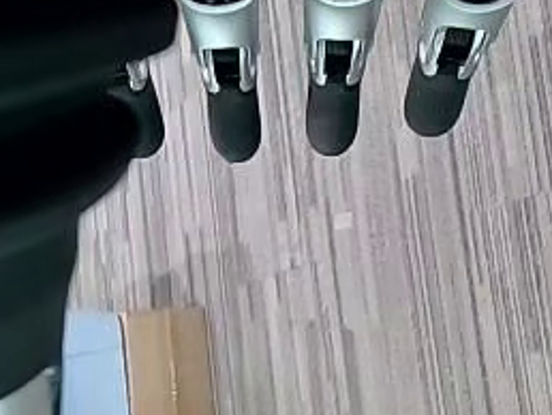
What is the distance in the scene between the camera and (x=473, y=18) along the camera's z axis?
0.138m

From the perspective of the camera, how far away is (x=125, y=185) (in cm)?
139.2

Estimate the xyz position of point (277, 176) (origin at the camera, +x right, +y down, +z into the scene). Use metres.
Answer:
(0.002, -0.044, 0.994)

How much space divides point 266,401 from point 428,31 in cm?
95.0

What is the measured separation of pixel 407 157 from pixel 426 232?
0.092 meters

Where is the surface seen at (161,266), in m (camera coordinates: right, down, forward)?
(-0.217, 0.113, 1.287)

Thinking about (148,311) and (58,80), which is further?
(148,311)

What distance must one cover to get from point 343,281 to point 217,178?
331mm

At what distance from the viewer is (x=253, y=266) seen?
3.440 ft

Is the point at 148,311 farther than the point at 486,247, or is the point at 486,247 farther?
the point at 148,311

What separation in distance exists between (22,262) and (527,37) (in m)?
0.687

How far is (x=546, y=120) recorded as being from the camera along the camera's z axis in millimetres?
653

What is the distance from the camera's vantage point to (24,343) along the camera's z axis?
2.50 inches

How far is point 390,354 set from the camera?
2.702 ft

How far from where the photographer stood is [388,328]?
826 millimetres

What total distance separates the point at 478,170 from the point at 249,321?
0.488m

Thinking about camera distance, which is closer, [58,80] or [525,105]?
[58,80]

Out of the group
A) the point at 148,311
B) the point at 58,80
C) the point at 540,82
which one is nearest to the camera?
the point at 58,80

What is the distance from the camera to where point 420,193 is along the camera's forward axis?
780 mm

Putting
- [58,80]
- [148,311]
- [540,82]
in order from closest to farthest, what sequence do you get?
1. [58,80]
2. [540,82]
3. [148,311]

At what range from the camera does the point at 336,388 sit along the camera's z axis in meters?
0.906

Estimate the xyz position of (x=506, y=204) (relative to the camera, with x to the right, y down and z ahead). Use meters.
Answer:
(0.237, -0.003, 0.689)
